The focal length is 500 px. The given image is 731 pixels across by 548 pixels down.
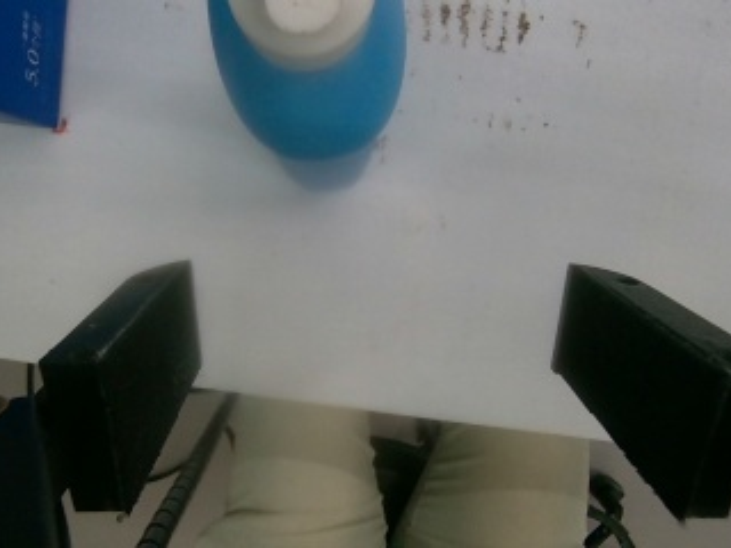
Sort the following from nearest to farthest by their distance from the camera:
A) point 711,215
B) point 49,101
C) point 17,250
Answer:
point 49,101
point 17,250
point 711,215

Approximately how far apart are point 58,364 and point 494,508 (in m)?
0.444

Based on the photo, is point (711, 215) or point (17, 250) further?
point (711, 215)

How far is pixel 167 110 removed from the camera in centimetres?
27.9

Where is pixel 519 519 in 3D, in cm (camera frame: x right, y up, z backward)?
(13.1, -21.0, -43.2)

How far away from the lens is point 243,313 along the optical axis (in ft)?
0.977

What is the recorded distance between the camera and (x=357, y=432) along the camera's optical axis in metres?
0.457

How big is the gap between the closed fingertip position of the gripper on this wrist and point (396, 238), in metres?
0.188

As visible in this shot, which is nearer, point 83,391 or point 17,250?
point 83,391

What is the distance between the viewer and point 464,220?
0.985 ft

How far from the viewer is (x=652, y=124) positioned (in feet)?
0.988

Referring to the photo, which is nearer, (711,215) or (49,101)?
(49,101)

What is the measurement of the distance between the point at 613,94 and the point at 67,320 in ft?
1.157

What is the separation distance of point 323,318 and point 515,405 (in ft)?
0.435

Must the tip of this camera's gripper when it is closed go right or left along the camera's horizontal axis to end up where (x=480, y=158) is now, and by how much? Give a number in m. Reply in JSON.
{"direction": "right", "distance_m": 0.066}

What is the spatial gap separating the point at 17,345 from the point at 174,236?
0.401 feet

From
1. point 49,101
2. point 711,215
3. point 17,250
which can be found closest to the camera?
point 49,101

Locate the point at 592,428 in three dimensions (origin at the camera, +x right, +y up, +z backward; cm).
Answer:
(14.3, -9.8, -32.3)

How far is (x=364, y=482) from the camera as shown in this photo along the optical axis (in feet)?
1.468

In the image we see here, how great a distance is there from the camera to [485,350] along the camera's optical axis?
0.312 metres

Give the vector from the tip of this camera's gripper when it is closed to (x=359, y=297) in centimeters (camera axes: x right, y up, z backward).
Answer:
(-0.5, -0.7, -18.8)

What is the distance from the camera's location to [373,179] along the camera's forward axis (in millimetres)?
293

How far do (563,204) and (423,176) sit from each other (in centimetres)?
8.5

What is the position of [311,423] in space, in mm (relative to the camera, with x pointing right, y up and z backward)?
(-48, -132, -435)

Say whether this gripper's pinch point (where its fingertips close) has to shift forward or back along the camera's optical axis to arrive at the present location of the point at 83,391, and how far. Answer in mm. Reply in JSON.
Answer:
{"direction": "back", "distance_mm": 49}

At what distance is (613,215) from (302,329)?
199 mm

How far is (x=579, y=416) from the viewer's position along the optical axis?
0.322 metres
